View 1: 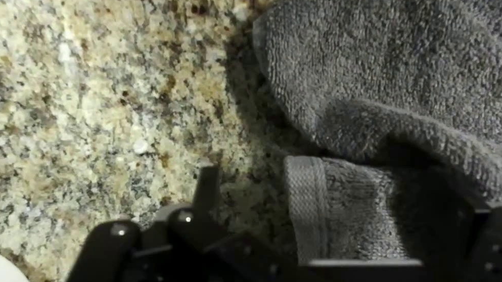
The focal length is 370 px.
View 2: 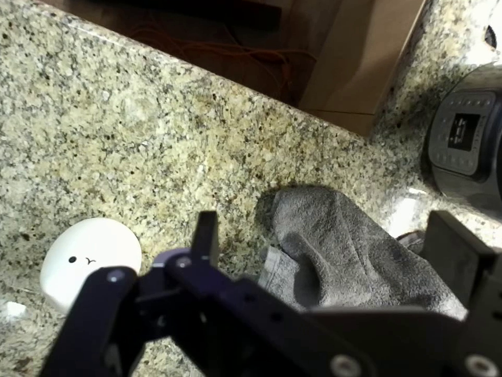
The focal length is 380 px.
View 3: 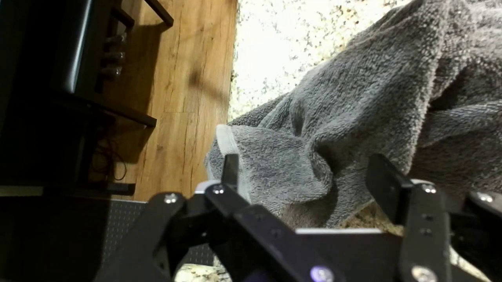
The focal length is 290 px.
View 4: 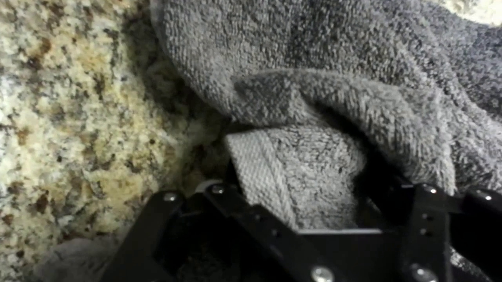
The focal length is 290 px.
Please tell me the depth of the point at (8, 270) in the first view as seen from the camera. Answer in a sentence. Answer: From the lens, the point at (8, 270) in the first view is about 245 mm away.
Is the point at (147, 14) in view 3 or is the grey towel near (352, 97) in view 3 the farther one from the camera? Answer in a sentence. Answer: Ranking the point at (147, 14) in view 3 and the grey towel near (352, 97) in view 3 by depth, the farther comes out as the point at (147, 14) in view 3.
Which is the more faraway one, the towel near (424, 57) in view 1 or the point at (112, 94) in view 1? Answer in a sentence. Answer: Of the towel near (424, 57) in view 1 and the point at (112, 94) in view 1, the more remote from the camera is the point at (112, 94) in view 1.
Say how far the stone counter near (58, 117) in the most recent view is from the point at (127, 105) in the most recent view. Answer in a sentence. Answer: The direct distance between the stone counter near (58, 117) in the most recent view and the point at (127, 105) in the most recent view works out to 37 mm.
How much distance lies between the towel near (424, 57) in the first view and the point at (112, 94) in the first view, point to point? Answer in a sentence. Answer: A straight line from the towel near (424, 57) in the first view to the point at (112, 94) in the first view would be 186 mm long.
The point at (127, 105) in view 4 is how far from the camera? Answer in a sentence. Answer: The estimated depth of the point at (127, 105) in view 4 from the camera is 163 mm.
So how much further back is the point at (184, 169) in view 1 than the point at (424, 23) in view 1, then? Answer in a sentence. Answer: The depth gap between the point at (424, 23) in view 1 and the farther point at (184, 169) in view 1 is 50 mm.
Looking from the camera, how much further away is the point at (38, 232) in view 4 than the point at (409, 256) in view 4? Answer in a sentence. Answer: The point at (38, 232) in view 4 is farther from the camera than the point at (409, 256) in view 4 by 81 mm.
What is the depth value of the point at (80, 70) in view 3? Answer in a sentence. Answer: The distance between the lens and the point at (80, 70) in view 3 is 942 mm.
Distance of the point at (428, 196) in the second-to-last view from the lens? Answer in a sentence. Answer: From the lens, the point at (428, 196) in the second-to-last view is about 116 mm away.
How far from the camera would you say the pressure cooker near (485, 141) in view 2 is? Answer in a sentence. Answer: The pressure cooker near (485, 141) in view 2 has a depth from the camera of 435 mm.
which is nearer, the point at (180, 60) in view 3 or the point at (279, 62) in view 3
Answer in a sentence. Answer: Between the point at (180, 60) in view 3 and the point at (279, 62) in view 3, the lens is nearest to the point at (279, 62) in view 3.
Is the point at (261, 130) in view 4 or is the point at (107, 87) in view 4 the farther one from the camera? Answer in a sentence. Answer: Looking at the point at (261, 130) in view 4 and the point at (107, 87) in view 4, the one further back is the point at (107, 87) in view 4.
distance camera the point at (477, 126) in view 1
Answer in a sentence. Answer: The point at (477, 126) in view 1 sits 207 mm from the camera.
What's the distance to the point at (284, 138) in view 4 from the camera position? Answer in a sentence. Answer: From where the picture was taken, the point at (284, 138) in view 4 is about 132 mm away.
